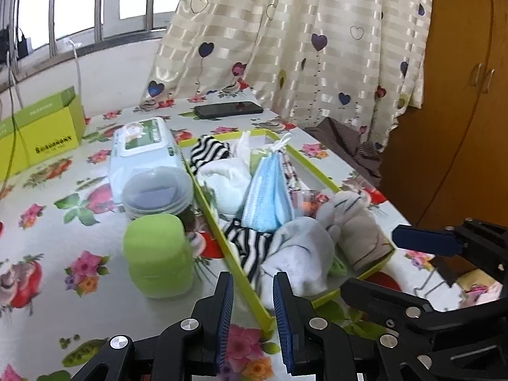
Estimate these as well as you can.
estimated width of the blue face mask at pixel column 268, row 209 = 4 centimeters
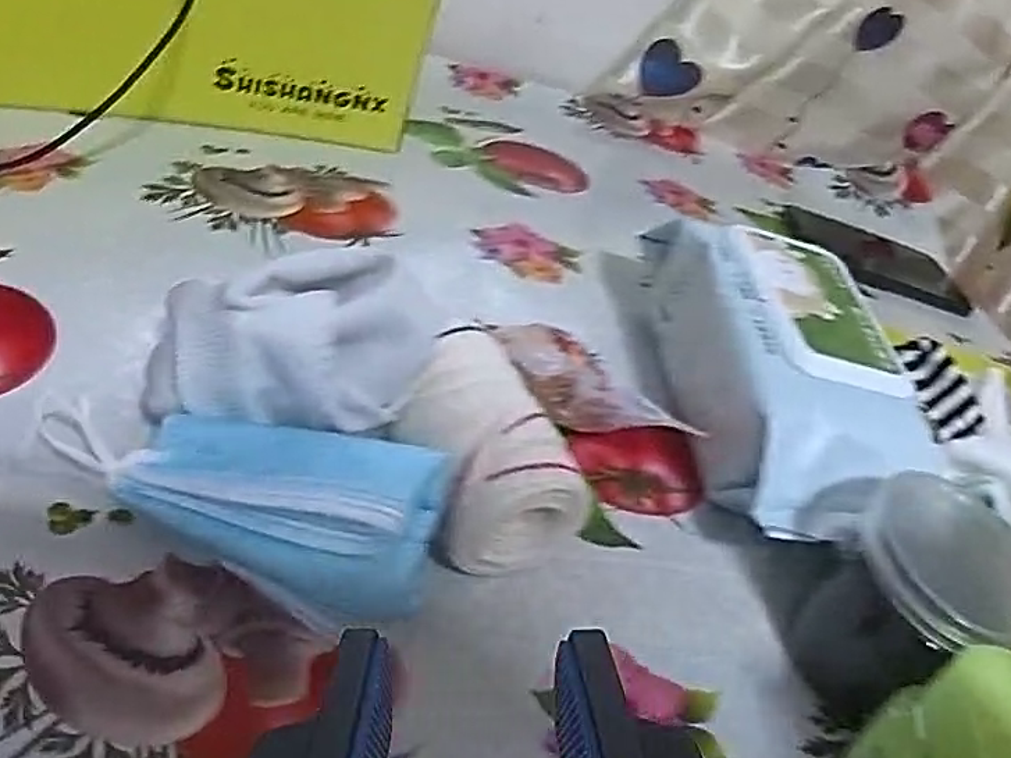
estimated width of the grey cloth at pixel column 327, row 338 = 5 centimeters
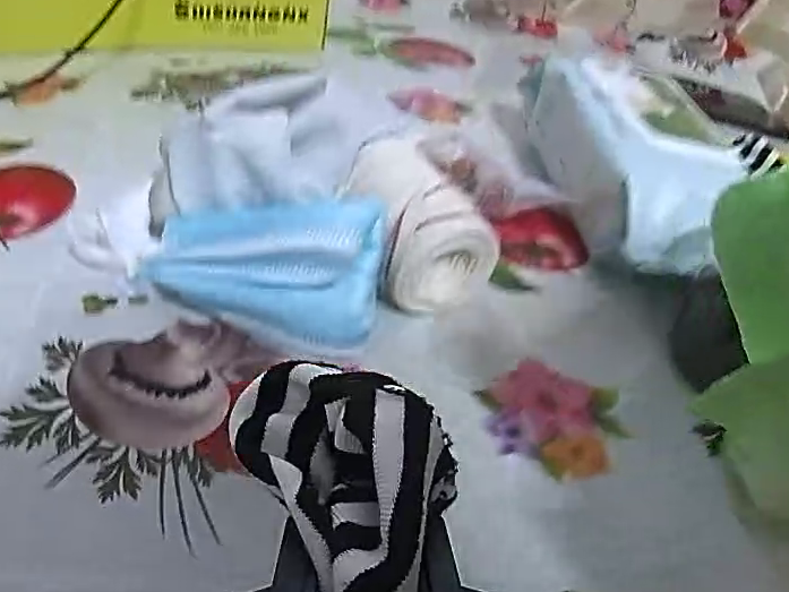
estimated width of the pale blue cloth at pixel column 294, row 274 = 5 centimeters
